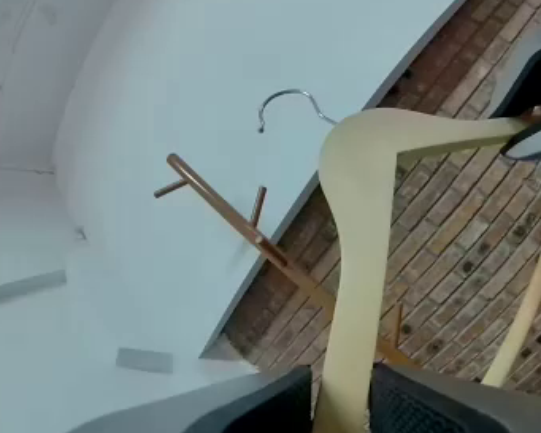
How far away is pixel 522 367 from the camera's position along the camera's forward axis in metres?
0.410

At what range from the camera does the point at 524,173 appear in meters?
0.441

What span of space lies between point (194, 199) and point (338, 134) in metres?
0.705

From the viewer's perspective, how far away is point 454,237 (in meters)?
0.546

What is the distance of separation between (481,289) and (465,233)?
0.183m

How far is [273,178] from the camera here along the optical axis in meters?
0.645

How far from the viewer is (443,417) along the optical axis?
0.037 meters

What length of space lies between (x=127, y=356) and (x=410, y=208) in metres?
1.063

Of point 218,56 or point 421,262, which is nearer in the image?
point 421,262

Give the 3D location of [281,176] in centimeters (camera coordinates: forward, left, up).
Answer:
(63.5, -2.7, 10.4)

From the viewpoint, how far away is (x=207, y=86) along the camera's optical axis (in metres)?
0.745

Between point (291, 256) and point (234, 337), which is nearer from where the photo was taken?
point (291, 256)

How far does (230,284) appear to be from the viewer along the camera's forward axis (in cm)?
73.2

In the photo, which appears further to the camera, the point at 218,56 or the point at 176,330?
the point at 176,330

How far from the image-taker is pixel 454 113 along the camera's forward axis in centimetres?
53.8

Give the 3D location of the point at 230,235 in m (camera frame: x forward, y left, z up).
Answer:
(0.718, 0.117, -0.054)

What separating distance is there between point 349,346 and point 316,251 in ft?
2.206
